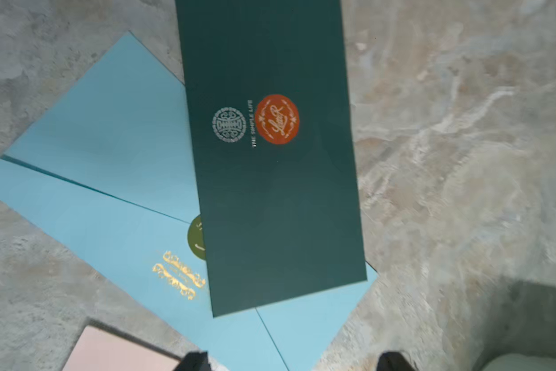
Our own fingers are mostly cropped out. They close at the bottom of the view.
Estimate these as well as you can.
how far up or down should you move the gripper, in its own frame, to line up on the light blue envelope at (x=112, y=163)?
up 2.3 centimetres
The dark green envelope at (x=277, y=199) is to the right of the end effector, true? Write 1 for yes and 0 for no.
0
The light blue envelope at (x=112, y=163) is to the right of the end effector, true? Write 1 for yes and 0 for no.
0
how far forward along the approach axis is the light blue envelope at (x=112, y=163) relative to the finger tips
~10.4 centimetres
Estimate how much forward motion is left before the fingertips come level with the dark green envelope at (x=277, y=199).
~11.7 centimetres
